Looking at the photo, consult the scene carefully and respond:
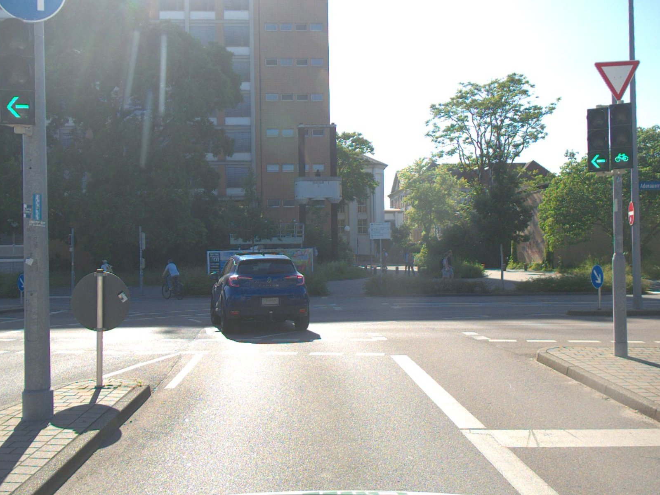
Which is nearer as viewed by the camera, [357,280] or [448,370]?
[448,370]

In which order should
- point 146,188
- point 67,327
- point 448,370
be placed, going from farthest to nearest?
1. point 146,188
2. point 67,327
3. point 448,370

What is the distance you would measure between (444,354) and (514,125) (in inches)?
1972

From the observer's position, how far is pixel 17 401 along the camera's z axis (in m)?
6.91

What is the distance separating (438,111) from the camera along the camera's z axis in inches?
2365

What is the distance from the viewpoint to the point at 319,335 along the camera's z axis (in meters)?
12.6

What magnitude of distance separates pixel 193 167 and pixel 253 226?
15112 millimetres

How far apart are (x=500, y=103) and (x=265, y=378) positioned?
53.3 metres

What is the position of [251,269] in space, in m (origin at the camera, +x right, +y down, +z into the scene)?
(-1.55, 0.42, 13.02)

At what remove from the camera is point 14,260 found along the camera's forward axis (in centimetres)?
5707

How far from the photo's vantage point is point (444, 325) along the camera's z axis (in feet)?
46.9

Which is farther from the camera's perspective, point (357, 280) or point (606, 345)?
point (357, 280)

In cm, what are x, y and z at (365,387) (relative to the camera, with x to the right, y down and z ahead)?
(40, 151, 754)

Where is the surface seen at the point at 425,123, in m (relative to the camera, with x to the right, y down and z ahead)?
(8.88, -10.94, 61.91)

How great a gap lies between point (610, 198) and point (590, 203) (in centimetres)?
164

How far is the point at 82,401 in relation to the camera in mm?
6353

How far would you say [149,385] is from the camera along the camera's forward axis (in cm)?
705

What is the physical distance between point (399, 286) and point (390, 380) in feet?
78.2

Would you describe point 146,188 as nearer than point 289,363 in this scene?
No

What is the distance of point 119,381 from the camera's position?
7.22 metres

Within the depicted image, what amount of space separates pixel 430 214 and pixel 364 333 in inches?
2241

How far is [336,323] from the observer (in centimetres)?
1506

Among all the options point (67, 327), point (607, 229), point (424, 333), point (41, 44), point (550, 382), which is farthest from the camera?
point (607, 229)
